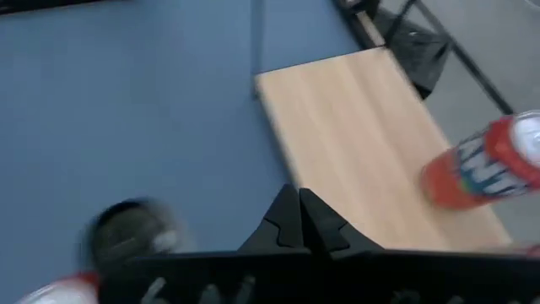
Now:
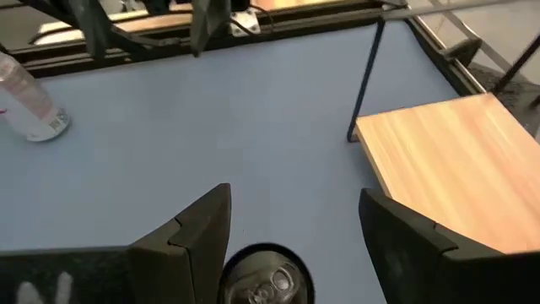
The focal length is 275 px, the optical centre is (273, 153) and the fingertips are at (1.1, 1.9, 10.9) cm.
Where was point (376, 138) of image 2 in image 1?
[277, 97]
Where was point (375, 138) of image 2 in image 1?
[275, 97]
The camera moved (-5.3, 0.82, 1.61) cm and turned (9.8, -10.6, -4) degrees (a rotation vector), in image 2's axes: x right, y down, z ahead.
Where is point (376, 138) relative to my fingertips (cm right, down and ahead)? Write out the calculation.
Match in image 1: (277, 97)
Lens distortion: small
Without the rotation = (277, 97) rotated by (-9.8, 10.6, 4) degrees = (330, 146)
Parallax in x = 330 - 376 = -46 px
Pixels from centre = 330 - 273 = 57 px
Depth = (focal length * move right - pixels from centre * move ahead) / parallax = (275 * (-5.3) - 57 * 1.61) / (-46) = (-1457.5 - 91.77) / (-46) = -1549.27 / (-46) = 33.7 cm
Right of the camera: about 12.8 cm
Down from the camera: about -1.9 cm
From the fingertips = (right, down, depth) - fingertips = (12.8, -1.9, 33.7) - (1.1, 1.9, 10.9) = (11.7, -3.8, 22.8) cm
Between the fingers? no
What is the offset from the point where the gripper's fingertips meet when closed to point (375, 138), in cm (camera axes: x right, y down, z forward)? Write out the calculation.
Match in image 1: (275, 97)
Lens distortion: small
Without the rotation = (275, 97) rotated by (-9.8, 10.6, 4) degrees = (328, 146)
Parallax in x = 328 - 375 = -47 px
Pixels from centre = 328 - 273 = 55 px
Depth = (focal length * move right - pixels from centre * move ahead) / parallax = (275 * (-5.3) - 55 * 1.61) / (-47) = (-1457.5 - 88.55) / (-47) = -1546.05 / (-47) = 32.9 cm
Right of the camera = (x - centre x) * depth / focal length = (375 - 273) * 32.9 / 275 = 12.2 cm
Down from the camera = (y - centre y) * depth / focal length = (138 - 153) * 32.9 / 275 = -1.8 cm
From the fingertips = (right, down, depth) - fingertips = (12.2, -1.8, 32.9) - (1.1, 1.9, 10.9) = (11.1, -3.7, 22.0) cm
Between the fingers? no
